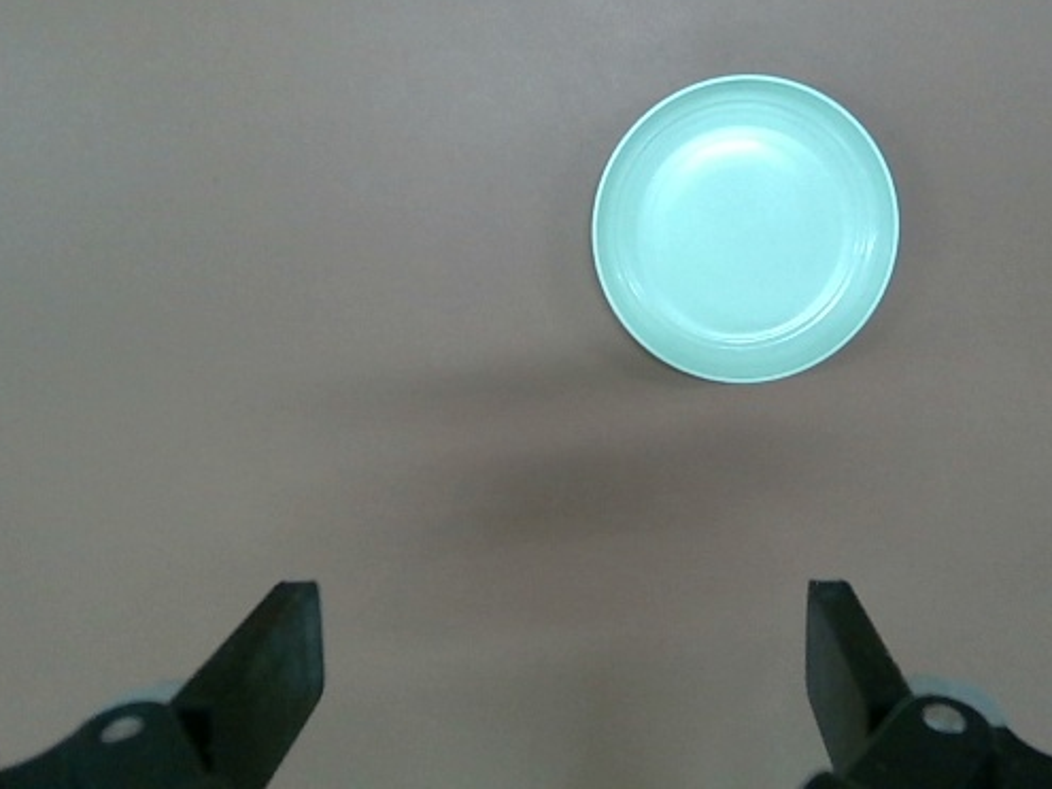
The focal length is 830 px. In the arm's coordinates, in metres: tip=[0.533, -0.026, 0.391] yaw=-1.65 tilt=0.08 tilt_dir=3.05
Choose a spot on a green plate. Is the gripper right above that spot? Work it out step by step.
Green plate: pixel (747, 215)
Where the gripper would land: (602, 290)
Gap right in the image ≈ 0.096 m
Gap up in the image ≈ 0.044 m
Image right, in the arm's axes = (cos(yaw), sin(yaw)) = (cos(-1.65), sin(-1.65)) = (-0.079, -0.997)
Image up, in the arm's axes = (-sin(yaw), cos(yaw)) = (0.997, -0.079)
Move = gap right × image right + gap up × image up = 0.096 × (-0.079, -0.997) + 0.044 × (0.997, -0.079) = (0.036, -0.099) m
New position = tip + move = (0.533, -0.026) + (0.036, -0.099) = (0.569, -0.125) m
Length of the move = √(0.036² + (-0.099)²) = 0.105 m
Lined up (within 0.02 m)? 0.105 ≥ 0.02, so no
